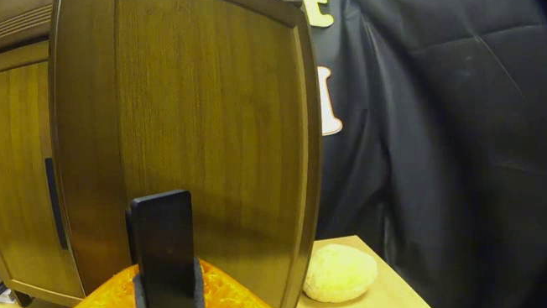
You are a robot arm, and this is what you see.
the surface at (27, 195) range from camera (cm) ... 19
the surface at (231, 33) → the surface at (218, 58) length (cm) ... 3
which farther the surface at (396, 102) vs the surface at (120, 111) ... surface at (396, 102)
